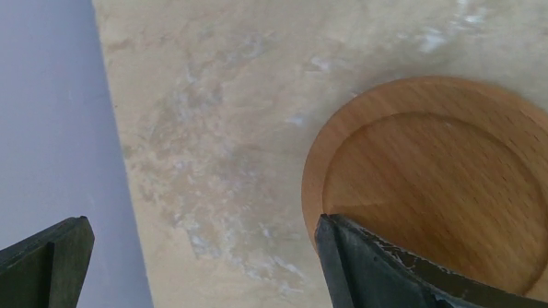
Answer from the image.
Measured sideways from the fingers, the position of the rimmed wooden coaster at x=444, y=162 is 7.4 cm to the right.
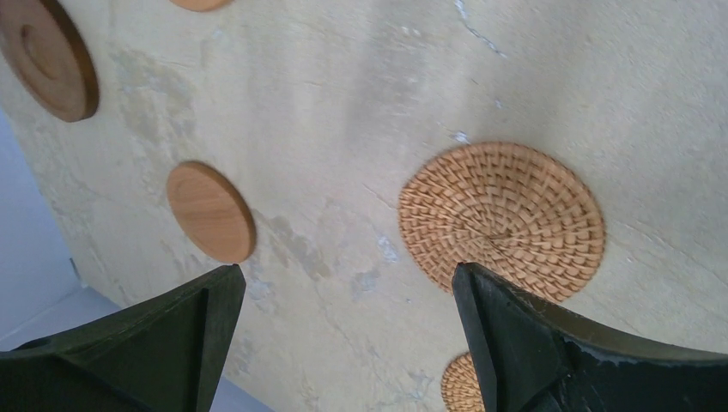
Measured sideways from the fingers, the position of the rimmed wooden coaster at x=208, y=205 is 11.7 cm to the left.
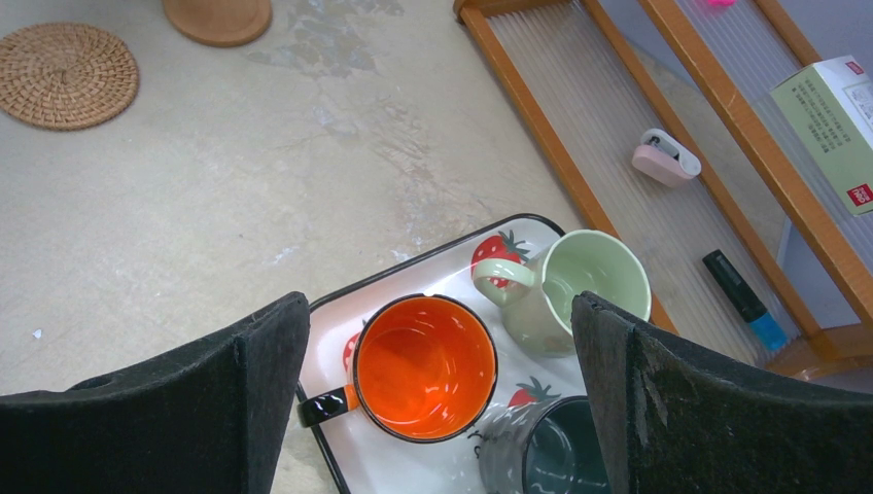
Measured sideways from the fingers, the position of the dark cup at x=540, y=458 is 7.7 cm to the right.
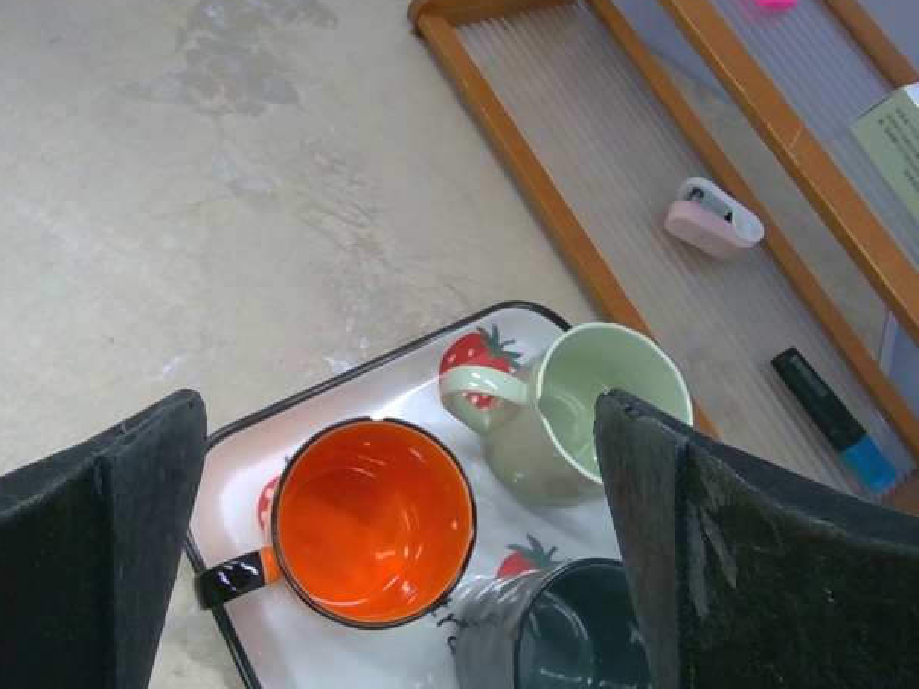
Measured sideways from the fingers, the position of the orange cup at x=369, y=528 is 1.8 cm to the left.
